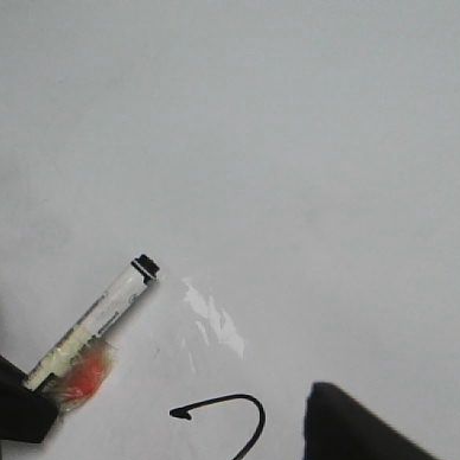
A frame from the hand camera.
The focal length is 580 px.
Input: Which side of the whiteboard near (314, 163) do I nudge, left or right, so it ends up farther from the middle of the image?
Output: left
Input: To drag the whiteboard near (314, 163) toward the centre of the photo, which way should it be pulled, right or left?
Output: left
